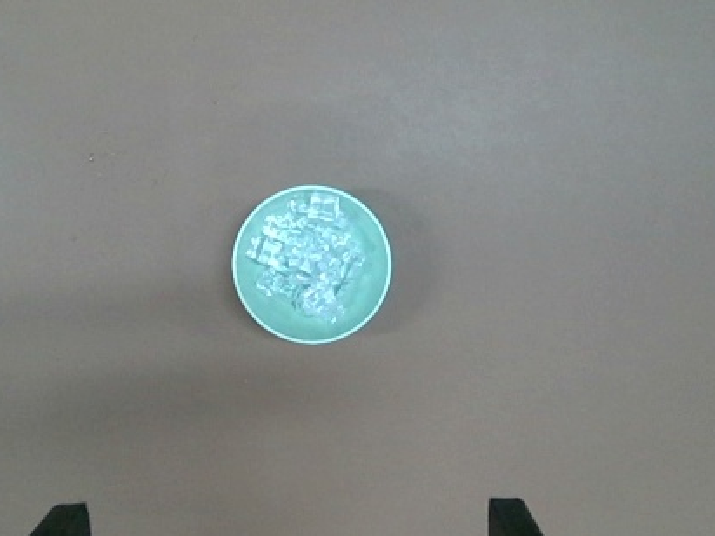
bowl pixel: <251, 282>
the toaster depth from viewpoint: not in frame
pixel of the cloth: not in view
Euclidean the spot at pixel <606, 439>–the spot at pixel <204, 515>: 15.5 in
